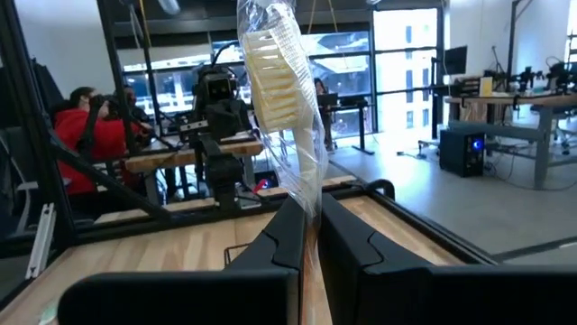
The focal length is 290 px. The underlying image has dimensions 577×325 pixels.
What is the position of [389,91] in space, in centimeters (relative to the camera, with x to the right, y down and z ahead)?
(167.5, -111.3, 481.5)

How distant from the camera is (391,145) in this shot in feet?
14.30

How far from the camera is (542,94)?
105.00 inches

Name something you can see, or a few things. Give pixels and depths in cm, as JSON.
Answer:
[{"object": "wrapped toothbrush", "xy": [281, 90], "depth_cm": 9.6}]

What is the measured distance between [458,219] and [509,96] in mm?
1547

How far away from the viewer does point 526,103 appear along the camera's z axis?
2.58m

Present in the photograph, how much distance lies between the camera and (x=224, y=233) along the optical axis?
644 millimetres

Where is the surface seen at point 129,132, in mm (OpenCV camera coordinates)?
(-928, -161, 1728)

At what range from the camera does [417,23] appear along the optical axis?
464.5 cm

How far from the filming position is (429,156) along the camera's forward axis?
3769 millimetres

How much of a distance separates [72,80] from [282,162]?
4.06 metres

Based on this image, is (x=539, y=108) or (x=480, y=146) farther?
(x=480, y=146)

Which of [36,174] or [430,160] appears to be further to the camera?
[430,160]

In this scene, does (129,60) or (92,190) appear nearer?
(92,190)

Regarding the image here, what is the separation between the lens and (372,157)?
13.127 feet

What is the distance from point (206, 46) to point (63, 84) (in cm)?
183.6

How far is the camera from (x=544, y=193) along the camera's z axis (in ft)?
8.13

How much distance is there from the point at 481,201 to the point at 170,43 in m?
4.20
